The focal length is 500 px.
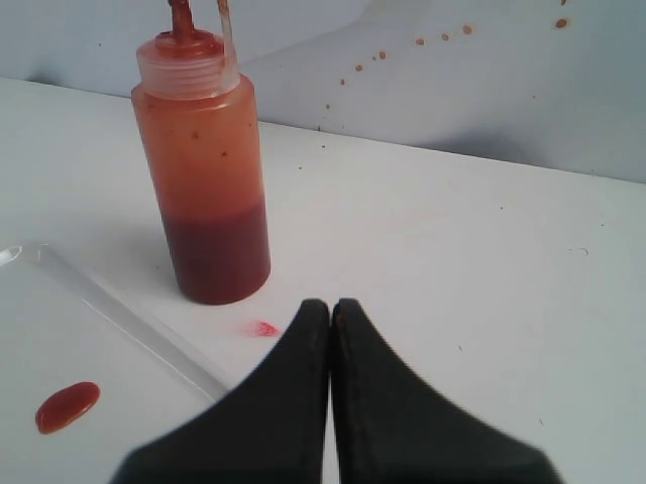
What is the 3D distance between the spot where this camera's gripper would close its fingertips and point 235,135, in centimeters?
19.1

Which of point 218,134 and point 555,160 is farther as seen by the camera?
point 555,160

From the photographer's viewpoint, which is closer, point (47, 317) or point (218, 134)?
point (218, 134)

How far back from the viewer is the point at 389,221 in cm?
43.7

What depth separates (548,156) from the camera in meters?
0.52

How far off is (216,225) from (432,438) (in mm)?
264

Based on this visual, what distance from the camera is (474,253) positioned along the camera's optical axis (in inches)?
15.81

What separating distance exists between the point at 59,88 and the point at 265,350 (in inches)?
21.77

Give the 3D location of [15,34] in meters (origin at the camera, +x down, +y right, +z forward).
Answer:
(-0.246, -0.402, 0.658)

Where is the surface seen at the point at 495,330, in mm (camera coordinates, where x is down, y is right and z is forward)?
(73, 116, 335)

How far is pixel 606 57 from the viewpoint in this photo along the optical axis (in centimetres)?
44.8

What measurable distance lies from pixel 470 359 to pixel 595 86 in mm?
304

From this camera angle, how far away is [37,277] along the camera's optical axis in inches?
14.76

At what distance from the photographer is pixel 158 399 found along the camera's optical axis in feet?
0.95

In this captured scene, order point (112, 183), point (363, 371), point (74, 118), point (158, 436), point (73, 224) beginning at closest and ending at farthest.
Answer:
point (363, 371), point (158, 436), point (73, 224), point (112, 183), point (74, 118)

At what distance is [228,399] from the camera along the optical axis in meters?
0.07

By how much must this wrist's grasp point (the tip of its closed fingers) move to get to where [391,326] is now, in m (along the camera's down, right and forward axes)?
(0.037, 0.045, 0.218)

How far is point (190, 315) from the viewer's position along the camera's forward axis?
34.5 centimetres

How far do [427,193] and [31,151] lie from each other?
1.372 feet

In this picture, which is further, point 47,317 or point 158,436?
point 47,317

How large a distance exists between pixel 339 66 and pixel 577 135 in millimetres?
249

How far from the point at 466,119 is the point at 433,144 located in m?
0.04

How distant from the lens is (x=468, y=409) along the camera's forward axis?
0.940 feet

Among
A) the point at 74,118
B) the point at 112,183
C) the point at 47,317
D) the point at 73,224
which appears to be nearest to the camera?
the point at 47,317

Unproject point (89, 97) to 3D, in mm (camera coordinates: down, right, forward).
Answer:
(-165, -307, 661)

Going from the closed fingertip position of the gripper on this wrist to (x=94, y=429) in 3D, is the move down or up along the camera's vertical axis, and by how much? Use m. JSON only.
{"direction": "down", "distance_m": 0.080}

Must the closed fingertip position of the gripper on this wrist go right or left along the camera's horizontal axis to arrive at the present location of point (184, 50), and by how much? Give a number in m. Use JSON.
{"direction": "left", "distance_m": 0.074}
